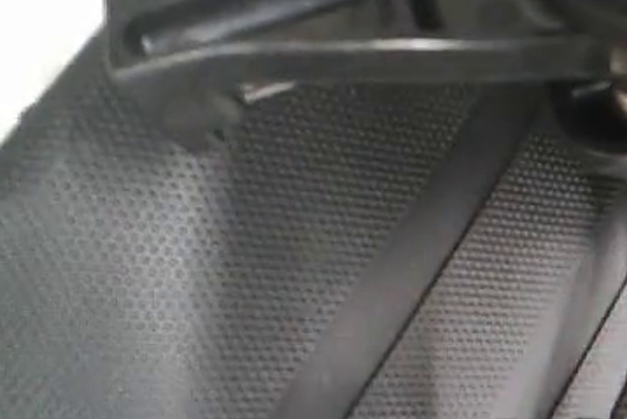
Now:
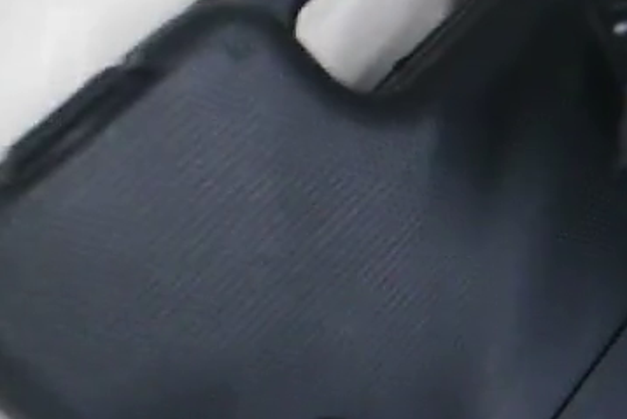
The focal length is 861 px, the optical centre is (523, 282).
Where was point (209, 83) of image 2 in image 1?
out of view
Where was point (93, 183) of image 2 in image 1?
out of view
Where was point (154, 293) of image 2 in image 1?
out of view
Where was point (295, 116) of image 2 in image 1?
out of view
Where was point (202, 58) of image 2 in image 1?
out of view
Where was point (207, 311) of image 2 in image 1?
out of view
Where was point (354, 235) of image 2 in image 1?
out of view
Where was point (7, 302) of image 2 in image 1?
out of view
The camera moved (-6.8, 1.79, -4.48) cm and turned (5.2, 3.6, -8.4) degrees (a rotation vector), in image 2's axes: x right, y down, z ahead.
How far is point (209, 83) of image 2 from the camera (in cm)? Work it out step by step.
Match in image 1: out of view, so can't triangulate
Depth by eye ≈ 15.5 cm
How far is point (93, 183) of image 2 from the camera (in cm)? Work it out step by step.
Match in image 1: out of view, so can't triangulate
Depth by eye ≈ 14.6 cm
